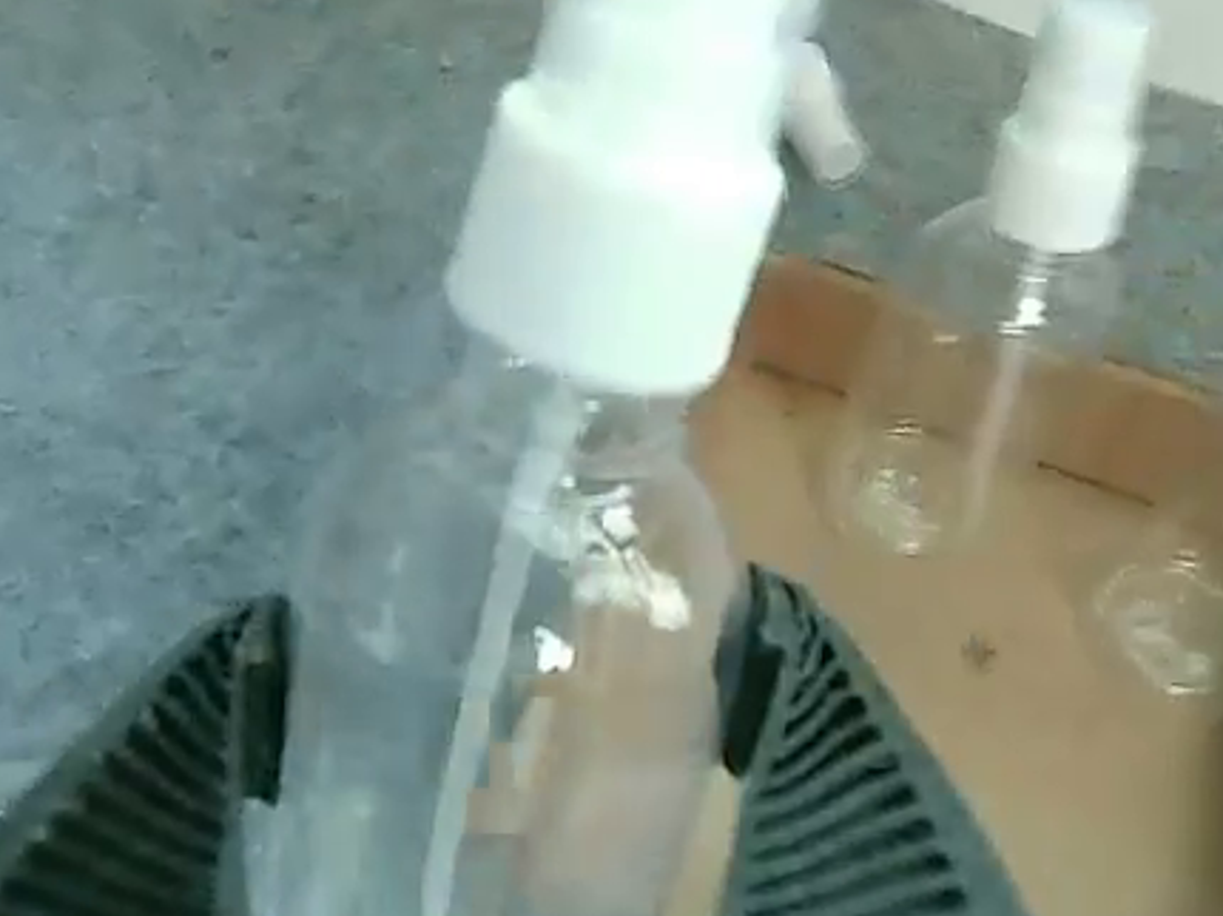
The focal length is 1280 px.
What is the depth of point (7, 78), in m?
0.395
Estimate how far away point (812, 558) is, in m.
0.305
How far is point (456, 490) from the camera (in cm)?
11.8
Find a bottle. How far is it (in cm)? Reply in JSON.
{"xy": [1002, 294], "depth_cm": 24.1}
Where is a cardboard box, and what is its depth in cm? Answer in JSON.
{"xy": [1210, 860], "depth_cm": 26.7}
